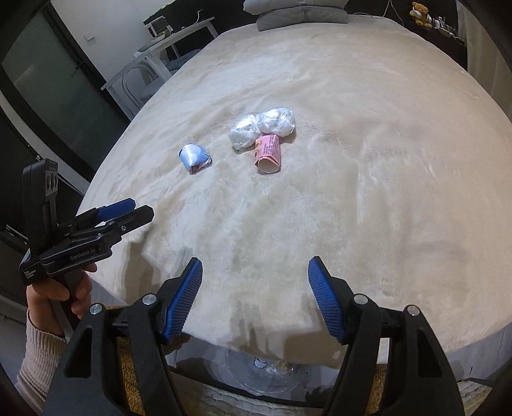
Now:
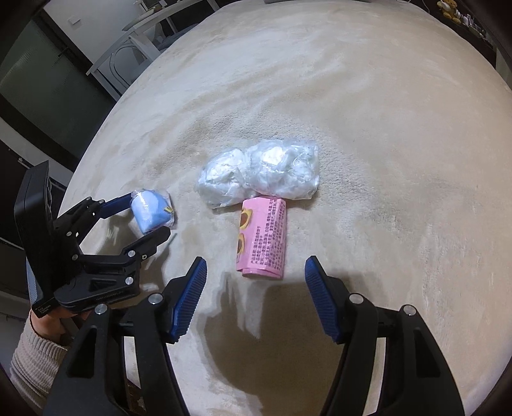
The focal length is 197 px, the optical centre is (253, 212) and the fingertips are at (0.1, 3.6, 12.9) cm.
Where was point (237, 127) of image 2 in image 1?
[249, 111]
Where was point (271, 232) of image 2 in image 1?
[272, 144]
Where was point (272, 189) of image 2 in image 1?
[271, 129]
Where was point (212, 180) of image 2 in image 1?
[239, 129]
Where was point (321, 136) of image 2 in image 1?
[294, 108]
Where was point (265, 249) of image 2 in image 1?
[270, 150]
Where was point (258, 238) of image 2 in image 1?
[265, 146]
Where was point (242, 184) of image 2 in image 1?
[255, 131]
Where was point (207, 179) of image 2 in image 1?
[236, 128]
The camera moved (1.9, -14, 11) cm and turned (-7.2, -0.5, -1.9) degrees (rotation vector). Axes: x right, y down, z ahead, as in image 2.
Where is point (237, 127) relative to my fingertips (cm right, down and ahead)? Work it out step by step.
Same point in image 1: (249, 111)
Lens distortion: too large to triangulate
Depth by eye: about 20.0 cm
Right of the camera: about -1.7 cm
Down from the camera: about -9.2 cm
From the fingertips = (right, down, depth) - fingertips = (-1.7, -9.2, 20.0) - (0.1, 3.6, 12.9) = (-1.8, -12.8, 7.1) cm
Is that point where the fingertips would close? no
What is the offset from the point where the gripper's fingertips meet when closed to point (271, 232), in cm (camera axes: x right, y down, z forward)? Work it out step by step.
Same point in image 1: (272, 144)
Lens distortion: too large to triangulate
Depth by eye: about 13.9 cm
Right of the camera = (x - centre x) * depth / focal length = (271 - 253) * 13.9 / 197 = 1.3 cm
Down from the camera = (y - centre y) * depth / focal length = (232 - 212) * 13.9 / 197 = 1.4 cm
From the fingertips = (right, down, depth) - fingertips = (1.3, 1.4, 13.9) - (0.1, 3.6, 12.9) = (1.2, -2.2, 1.0) cm
Is that point where the fingertips would close? no
